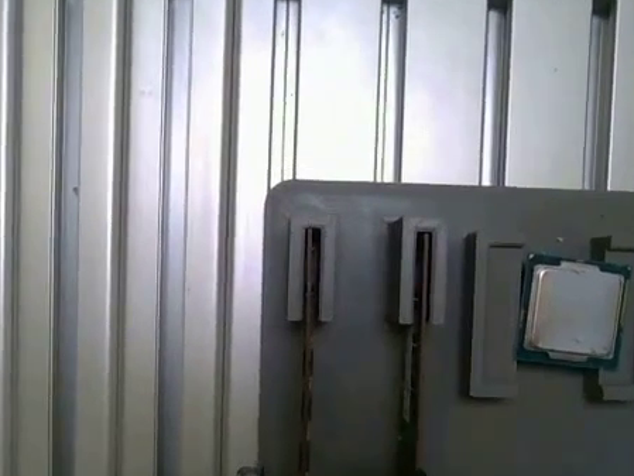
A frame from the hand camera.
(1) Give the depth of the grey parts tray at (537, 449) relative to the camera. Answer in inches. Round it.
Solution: Approx. 8 inches
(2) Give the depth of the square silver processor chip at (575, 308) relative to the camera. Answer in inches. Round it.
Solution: Approx. 7 inches
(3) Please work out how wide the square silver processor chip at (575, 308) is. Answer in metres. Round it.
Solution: Approx. 0.03 metres
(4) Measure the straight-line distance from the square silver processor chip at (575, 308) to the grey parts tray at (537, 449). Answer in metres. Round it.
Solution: Approx. 0.05 metres
